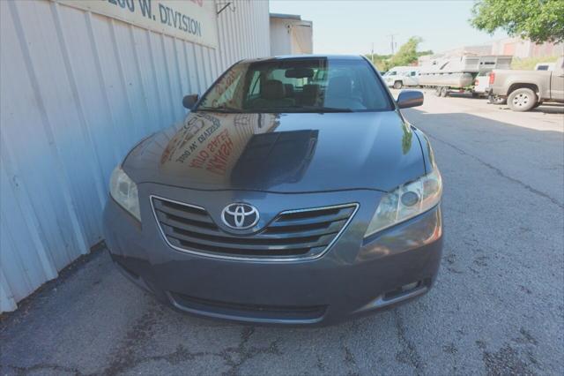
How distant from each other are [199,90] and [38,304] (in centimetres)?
380

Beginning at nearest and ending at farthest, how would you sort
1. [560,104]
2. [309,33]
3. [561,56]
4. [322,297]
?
[322,297] → [561,56] → [560,104] → [309,33]

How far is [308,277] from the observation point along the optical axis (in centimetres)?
140

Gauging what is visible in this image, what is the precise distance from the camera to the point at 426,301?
2109 mm

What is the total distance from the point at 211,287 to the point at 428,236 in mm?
1029

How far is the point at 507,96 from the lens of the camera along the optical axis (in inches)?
449

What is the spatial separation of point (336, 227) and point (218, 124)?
1.31 metres

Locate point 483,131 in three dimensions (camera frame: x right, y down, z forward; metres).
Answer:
(4.75, -1.34, 7.71)

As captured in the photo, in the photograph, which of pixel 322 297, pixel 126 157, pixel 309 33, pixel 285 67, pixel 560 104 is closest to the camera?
pixel 322 297

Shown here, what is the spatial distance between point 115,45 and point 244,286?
2852 mm

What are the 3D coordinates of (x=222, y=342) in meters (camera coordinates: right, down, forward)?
(-0.34, 0.87, 1.84)

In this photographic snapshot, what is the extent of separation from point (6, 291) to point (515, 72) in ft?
44.5

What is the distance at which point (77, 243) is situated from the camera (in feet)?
8.86

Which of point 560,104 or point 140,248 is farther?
point 560,104

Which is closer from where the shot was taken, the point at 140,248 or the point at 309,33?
the point at 140,248

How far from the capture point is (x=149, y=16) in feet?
12.2

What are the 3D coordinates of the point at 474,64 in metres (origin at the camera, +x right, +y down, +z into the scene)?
(9.06, -5.78, 15.39)

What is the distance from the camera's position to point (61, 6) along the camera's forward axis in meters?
2.50

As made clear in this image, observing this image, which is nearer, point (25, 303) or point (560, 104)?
point (25, 303)

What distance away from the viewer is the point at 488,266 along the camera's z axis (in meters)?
2.46

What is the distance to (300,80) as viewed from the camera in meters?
2.92

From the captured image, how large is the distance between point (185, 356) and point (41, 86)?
209 centimetres

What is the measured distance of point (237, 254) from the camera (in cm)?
144
